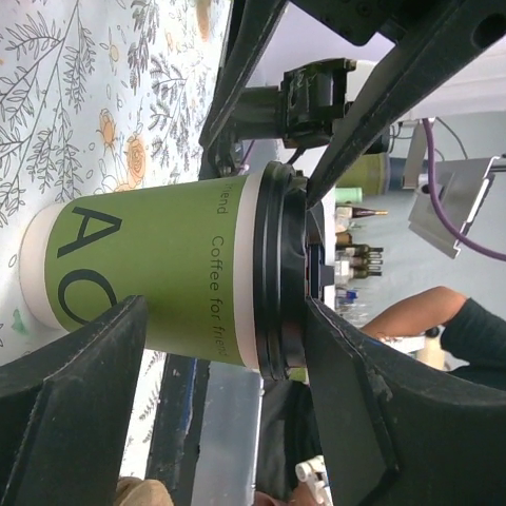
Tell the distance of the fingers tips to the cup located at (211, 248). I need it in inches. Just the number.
0.9
